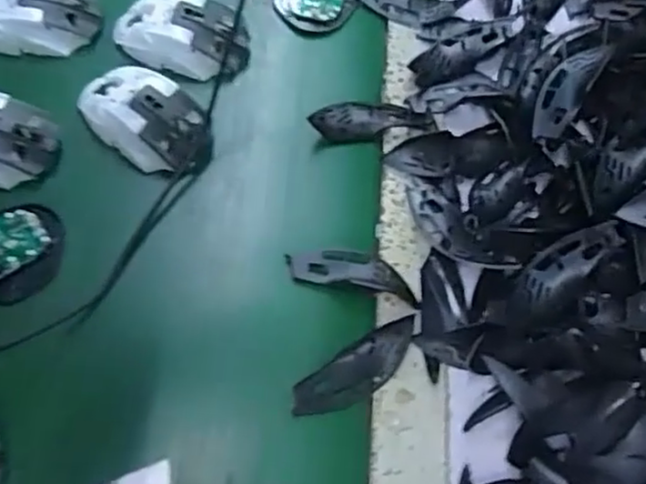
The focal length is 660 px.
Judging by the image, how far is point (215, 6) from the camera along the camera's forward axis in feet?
1.839

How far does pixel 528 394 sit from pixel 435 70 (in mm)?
279

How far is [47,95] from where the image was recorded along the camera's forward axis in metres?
0.574

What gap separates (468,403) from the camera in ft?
1.481

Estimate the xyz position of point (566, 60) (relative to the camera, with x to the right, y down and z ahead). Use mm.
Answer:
(193, -144, 521)

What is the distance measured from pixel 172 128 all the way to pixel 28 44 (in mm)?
158

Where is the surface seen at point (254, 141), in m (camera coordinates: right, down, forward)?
(-0.060, -0.088, 0.576)

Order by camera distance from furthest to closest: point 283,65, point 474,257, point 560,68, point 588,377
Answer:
1. point 283,65
2. point 560,68
3. point 474,257
4. point 588,377

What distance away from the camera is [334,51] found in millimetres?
579

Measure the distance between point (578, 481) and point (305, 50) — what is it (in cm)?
40.0

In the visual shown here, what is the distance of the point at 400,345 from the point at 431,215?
0.335ft

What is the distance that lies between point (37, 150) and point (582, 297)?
0.414 m

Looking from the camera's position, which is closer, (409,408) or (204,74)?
(409,408)

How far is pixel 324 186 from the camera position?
1.896 feet

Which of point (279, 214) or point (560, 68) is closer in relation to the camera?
point (560, 68)

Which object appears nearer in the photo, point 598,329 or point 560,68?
point 598,329

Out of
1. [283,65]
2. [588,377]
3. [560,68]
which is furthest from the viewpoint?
[283,65]

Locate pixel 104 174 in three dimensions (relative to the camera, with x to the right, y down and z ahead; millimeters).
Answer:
(-179, -56, 538)

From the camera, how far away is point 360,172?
56.2 cm

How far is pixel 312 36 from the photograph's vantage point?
58.3 centimetres

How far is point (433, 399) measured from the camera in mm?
449

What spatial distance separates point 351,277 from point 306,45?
0.228 metres

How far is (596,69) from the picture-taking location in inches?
19.98
